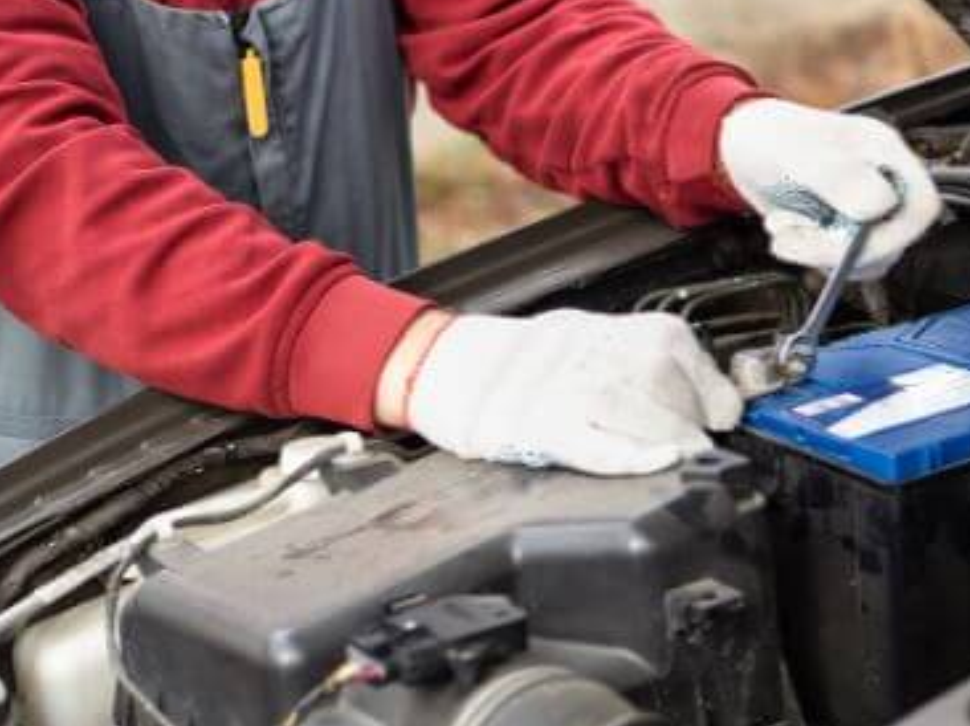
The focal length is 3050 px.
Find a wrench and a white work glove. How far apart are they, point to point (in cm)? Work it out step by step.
Wrench: pixel (812, 329), depth ~ 138.8 cm
White work glove: pixel (571, 390), depth ~ 131.4 cm
Difference across the image ~ 10.9 cm
Depth difference = 138.8 - 131.4 = 7.4 cm
Total distance = sqrt(difference across the image**2 + depth difference**2) = sqrt(10.9**2 + 7.4**2) = 13.2 cm
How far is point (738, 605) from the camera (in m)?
1.24
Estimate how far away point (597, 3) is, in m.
1.71
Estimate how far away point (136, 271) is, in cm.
141.4
